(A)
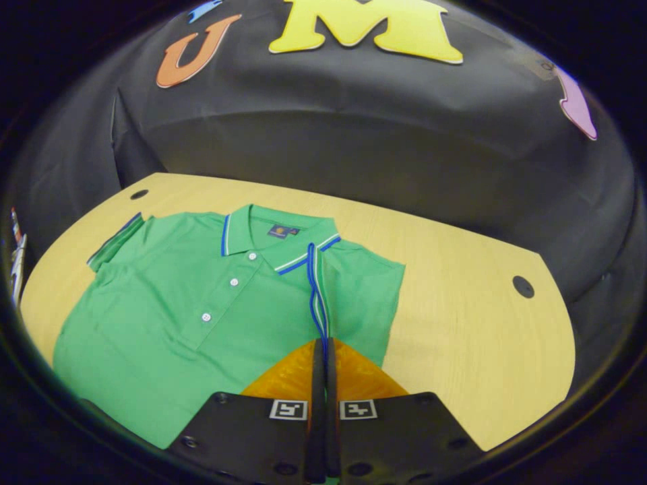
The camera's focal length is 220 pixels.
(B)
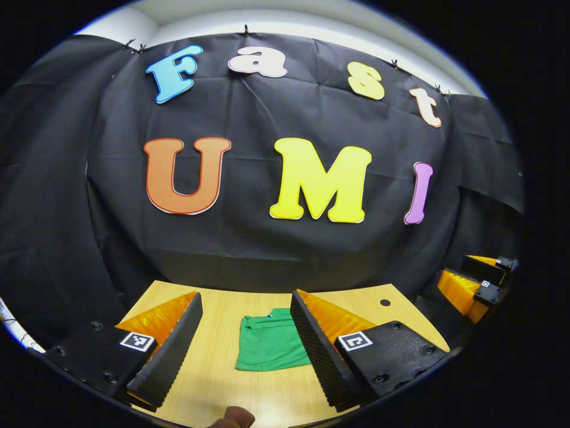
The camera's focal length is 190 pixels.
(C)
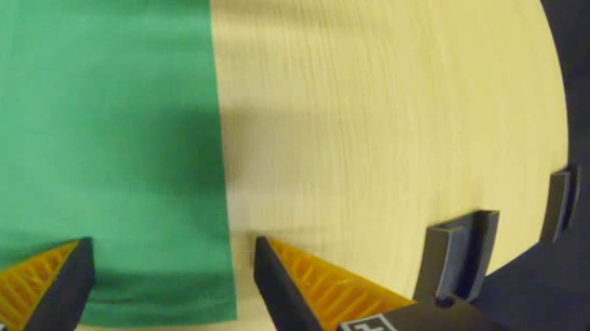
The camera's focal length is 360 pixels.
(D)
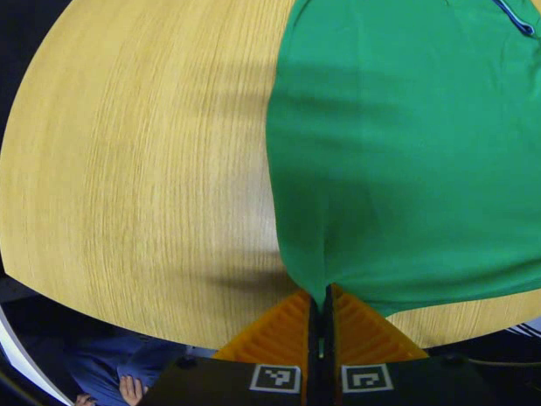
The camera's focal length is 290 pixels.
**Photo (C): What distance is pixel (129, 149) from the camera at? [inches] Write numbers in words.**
five inches

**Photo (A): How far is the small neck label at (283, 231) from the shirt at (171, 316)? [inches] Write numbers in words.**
eight inches

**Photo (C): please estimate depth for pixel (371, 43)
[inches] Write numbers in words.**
seven inches

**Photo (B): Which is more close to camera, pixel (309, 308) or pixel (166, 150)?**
pixel (309, 308)

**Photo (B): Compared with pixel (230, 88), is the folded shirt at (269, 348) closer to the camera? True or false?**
true

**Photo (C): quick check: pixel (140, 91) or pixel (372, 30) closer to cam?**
pixel (140, 91)

